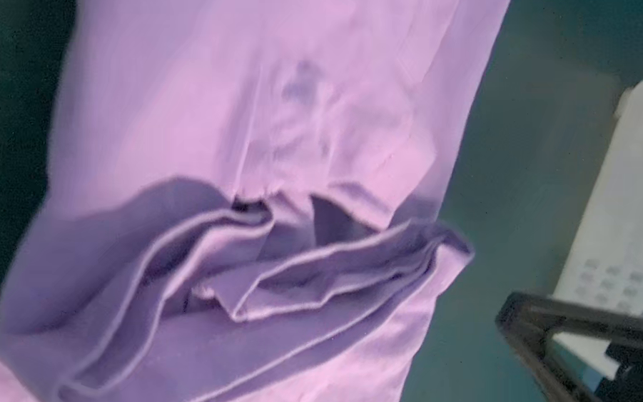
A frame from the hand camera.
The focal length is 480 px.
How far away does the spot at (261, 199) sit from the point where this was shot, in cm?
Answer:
15.4
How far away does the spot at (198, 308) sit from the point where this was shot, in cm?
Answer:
14.3
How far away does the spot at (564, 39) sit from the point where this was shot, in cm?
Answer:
34.0
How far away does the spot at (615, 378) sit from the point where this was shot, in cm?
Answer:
22.5
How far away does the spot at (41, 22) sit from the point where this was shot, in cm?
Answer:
10.3
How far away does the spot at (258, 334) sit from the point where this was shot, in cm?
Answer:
15.5
